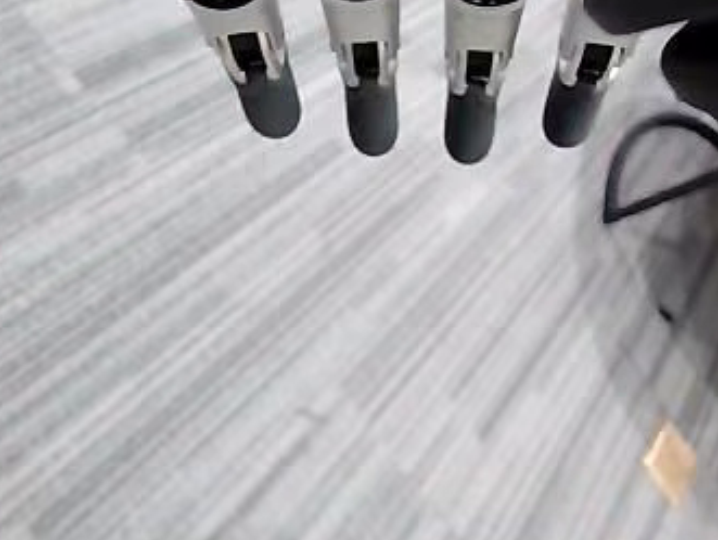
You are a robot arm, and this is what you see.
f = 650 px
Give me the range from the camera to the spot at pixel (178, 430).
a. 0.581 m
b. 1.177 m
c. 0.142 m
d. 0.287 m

a. 0.581 m

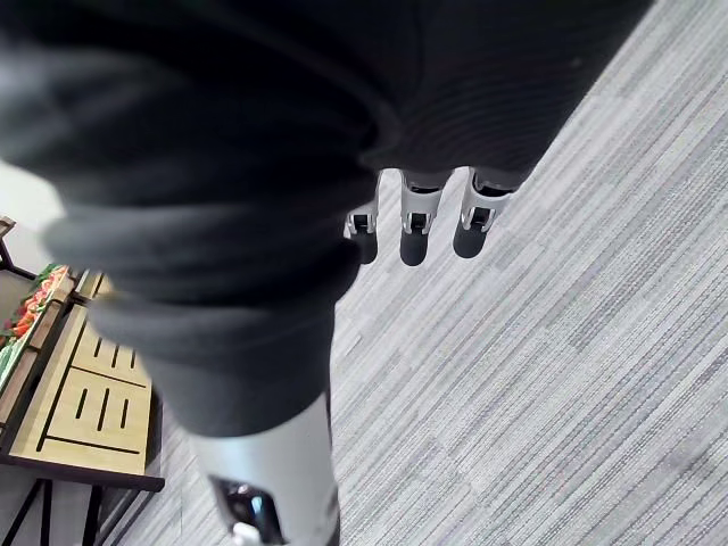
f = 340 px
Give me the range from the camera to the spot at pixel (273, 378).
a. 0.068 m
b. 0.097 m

a. 0.068 m

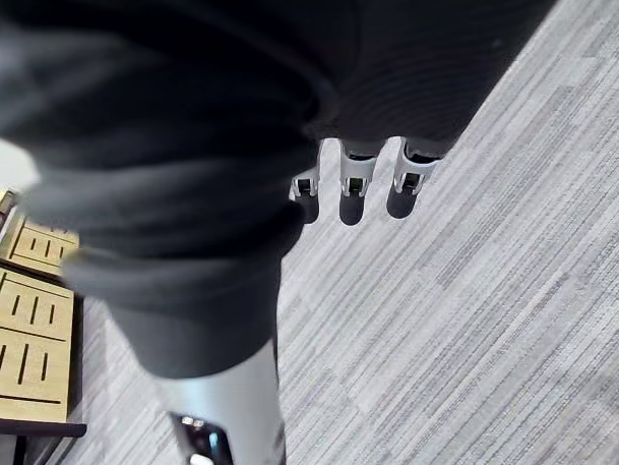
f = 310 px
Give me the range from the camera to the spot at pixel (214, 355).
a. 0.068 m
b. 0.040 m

a. 0.068 m

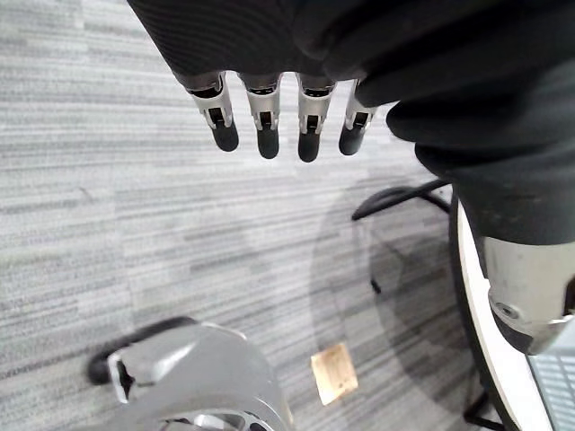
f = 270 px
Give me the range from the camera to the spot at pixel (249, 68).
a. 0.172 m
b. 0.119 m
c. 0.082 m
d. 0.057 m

c. 0.082 m

